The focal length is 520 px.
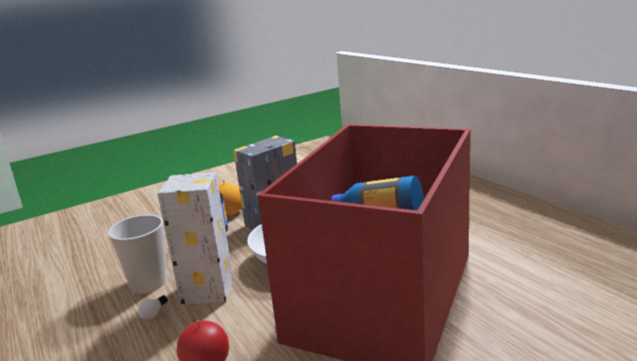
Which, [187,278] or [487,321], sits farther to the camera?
[187,278]

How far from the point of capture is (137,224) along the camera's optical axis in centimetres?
87.7

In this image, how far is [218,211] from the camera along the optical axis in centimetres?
79.7

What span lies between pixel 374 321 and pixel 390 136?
0.329 m

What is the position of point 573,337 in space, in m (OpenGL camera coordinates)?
(0.322, -0.198, -0.681)

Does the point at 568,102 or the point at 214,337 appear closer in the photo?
the point at 214,337

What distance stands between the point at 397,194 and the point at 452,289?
196 millimetres

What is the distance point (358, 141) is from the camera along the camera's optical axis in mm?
874

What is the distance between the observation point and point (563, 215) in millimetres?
981

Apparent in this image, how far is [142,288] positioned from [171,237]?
0.460 ft

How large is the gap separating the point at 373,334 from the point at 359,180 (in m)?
0.325

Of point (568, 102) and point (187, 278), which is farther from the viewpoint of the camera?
point (568, 102)

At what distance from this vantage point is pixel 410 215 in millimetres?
553

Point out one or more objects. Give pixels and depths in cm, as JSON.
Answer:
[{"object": "cup", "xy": [141, 251], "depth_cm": 81.2}, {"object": "bulb", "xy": [151, 307], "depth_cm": 76.9}, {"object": "box", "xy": [196, 238], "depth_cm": 76.5}]

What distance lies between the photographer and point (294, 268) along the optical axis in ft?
2.125

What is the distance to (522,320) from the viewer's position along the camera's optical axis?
71.8cm

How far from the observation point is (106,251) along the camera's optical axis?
99.4 cm

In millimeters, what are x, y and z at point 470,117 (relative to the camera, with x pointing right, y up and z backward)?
(332, 138, -1147)
